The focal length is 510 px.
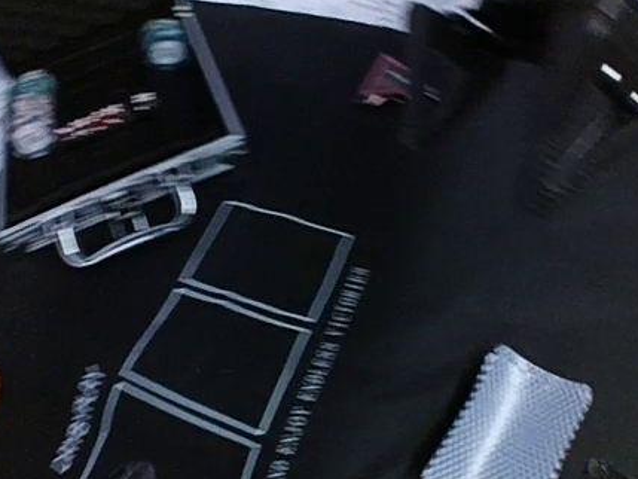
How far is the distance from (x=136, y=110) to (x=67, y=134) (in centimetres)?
6.6

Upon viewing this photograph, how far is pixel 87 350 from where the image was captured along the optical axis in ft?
1.022

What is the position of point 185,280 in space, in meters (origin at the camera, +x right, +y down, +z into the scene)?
(-0.091, 0.027, 0.335)

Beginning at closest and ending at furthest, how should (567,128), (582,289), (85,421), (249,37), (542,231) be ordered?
1. (567,128)
2. (85,421)
3. (582,289)
4. (542,231)
5. (249,37)

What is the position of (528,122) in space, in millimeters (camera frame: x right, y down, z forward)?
(175, -99, 394)

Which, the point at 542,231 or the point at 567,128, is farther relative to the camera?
the point at 542,231

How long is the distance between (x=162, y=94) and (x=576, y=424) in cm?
40.6

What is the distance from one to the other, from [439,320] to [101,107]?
0.342m

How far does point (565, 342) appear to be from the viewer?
288mm

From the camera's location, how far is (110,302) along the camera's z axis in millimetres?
330

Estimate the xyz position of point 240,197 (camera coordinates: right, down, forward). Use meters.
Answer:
(-0.058, -0.031, 0.371)

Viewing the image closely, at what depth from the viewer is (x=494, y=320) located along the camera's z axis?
301 mm

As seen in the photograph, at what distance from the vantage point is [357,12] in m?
0.501

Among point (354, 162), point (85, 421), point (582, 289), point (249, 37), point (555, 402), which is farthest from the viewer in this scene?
point (249, 37)

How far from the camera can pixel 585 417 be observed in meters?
0.260

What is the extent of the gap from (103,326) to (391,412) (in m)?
0.197

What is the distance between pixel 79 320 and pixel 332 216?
193mm

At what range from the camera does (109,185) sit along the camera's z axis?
348mm

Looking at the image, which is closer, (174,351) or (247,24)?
(174,351)

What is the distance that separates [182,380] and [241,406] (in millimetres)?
42

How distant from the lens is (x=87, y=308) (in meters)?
0.329

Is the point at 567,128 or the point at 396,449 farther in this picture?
the point at 396,449

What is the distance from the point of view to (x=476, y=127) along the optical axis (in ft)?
1.291
